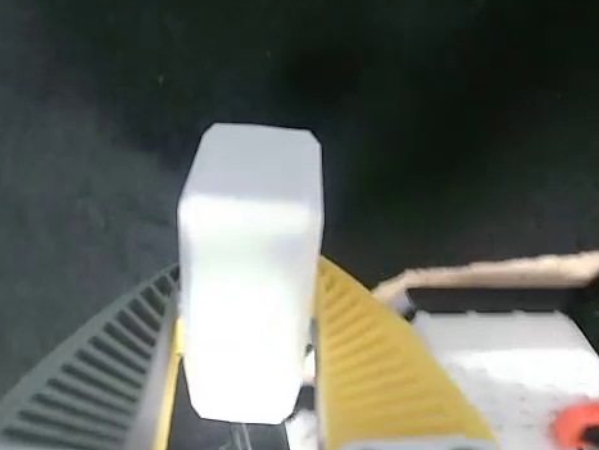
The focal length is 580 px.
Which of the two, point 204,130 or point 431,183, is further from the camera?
point 431,183

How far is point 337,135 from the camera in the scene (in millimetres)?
134

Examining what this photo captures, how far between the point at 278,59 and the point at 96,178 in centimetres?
4.9

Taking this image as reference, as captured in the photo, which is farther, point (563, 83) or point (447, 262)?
point (447, 262)

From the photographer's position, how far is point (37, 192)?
0.129 m

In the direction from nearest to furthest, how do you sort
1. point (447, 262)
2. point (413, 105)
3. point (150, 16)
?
point (150, 16)
point (413, 105)
point (447, 262)

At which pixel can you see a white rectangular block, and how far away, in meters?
[249,269], 0.103 meters

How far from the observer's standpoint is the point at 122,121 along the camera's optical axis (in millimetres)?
121

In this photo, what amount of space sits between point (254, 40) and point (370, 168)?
44mm

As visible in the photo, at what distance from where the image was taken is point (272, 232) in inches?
3.86

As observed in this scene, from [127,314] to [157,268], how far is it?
4.6 centimetres

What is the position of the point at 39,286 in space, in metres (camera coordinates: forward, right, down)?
(0.146, -0.067, 0.016)

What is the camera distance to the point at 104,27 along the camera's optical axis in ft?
0.355

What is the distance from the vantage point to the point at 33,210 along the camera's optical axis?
131 mm

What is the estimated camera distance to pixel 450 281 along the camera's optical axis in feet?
0.570

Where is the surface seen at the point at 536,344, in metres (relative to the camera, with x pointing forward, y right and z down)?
(0.184, 0.070, 0.035)

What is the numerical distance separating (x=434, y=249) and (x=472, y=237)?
1.1 centimetres

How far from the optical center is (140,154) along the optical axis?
12.7 cm
